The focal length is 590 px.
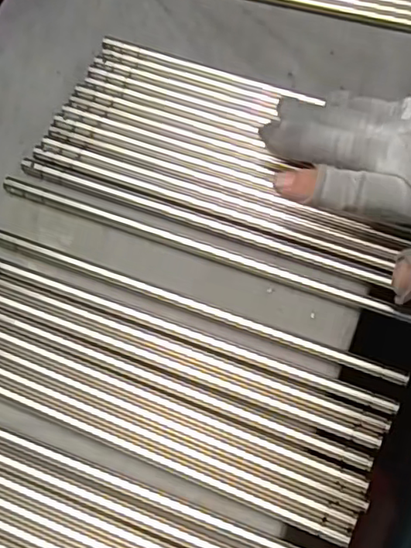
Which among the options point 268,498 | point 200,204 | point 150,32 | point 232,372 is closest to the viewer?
point 268,498

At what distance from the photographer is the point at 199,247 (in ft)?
1.01

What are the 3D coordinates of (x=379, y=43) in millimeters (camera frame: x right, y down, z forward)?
(109, -143, 371)

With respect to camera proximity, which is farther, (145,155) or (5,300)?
(145,155)

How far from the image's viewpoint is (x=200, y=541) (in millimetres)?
244

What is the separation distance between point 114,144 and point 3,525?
20.4cm

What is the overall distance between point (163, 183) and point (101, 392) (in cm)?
12.0

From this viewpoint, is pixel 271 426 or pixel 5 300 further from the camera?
pixel 5 300

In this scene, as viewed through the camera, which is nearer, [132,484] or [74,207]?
[132,484]

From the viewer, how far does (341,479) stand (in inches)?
9.96

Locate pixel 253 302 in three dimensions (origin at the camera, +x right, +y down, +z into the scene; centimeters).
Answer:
(2.5, 1.5, 30.0)

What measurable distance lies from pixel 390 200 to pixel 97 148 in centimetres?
16.4

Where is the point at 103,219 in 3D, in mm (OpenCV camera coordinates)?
(-54, -29, 318)

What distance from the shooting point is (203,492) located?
254 millimetres

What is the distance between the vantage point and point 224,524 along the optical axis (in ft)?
0.81

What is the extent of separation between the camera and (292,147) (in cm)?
29.9

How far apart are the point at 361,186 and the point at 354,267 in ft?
0.15

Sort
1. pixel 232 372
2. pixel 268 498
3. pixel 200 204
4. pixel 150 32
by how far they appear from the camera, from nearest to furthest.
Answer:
1. pixel 268 498
2. pixel 232 372
3. pixel 200 204
4. pixel 150 32

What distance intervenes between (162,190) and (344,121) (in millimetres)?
102

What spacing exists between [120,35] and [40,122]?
76 mm

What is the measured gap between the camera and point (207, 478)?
0.26 meters

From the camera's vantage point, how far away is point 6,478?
0.26 metres

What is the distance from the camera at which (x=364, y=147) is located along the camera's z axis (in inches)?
11.19
